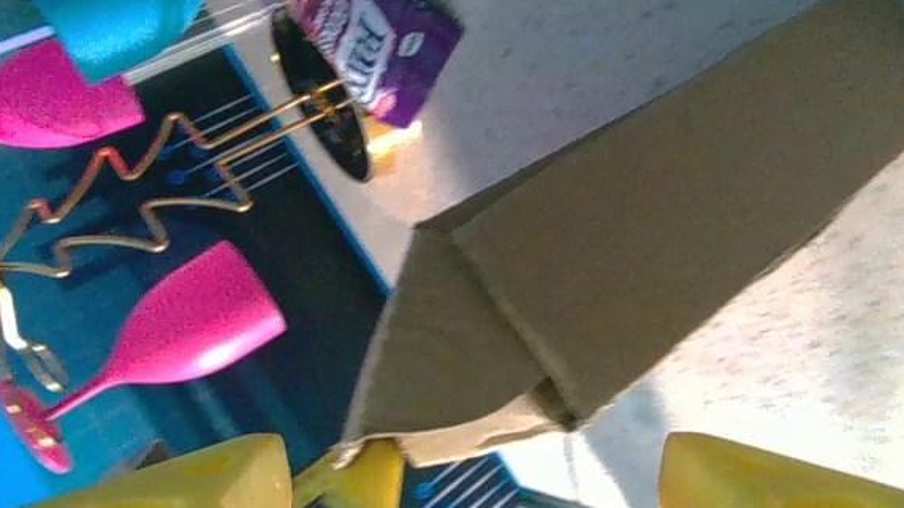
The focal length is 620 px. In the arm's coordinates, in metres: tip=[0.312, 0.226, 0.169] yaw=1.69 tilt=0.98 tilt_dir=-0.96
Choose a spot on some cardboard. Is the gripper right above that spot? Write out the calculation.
Cardboard: at (545, 291)
Where the gripper would land: (645, 333)
Offset right in the image ≈ -0.014 m
Offset up in the image ≈ 0.006 m
Image right, in the arm's axes = (cos(yaw), sin(yaw)) = (cos(1.69), sin(1.69)) = (-0.119, 0.993)
Image up, in the arm's axes = (-sin(yaw), cos(yaw)) = (-0.993, -0.119)
Move = offset right * image right + offset up * image up = -0.014 * (-0.119, 0.993) + 0.006 * (-0.993, -0.119) = (-0.004, -0.015) m
New position = tip + move = (0.312, 0.226) + (-0.004, -0.015) = (0.308, 0.211) m
Distance to move = sqrt((-0.004)^2 + (-0.015)^2) = 0.016 m
Lined up (within 0.02 m)? 0.016 < 0.02, so yes
